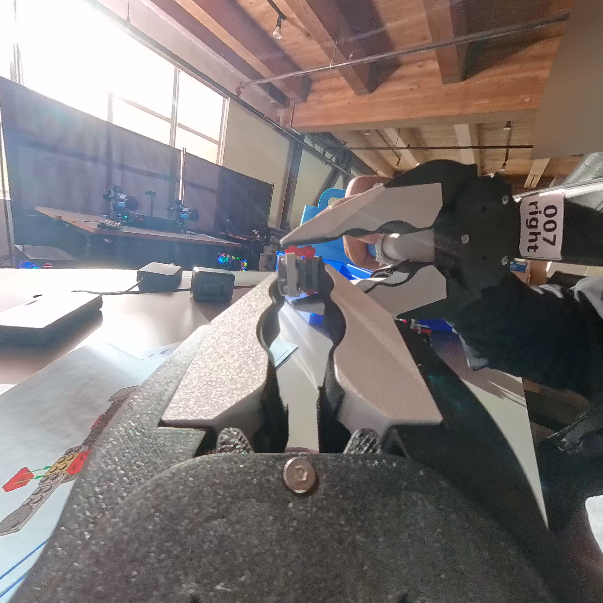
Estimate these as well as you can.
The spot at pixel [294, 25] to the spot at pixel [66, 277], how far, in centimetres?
446.0 centimetres
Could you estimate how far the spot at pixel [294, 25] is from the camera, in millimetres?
3269 millimetres
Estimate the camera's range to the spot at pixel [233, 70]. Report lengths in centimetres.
391.6 centimetres
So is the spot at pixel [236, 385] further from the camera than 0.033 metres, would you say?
yes
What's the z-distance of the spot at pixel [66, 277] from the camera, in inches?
18.8 inches
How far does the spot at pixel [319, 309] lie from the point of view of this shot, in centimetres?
14.4 centimetres
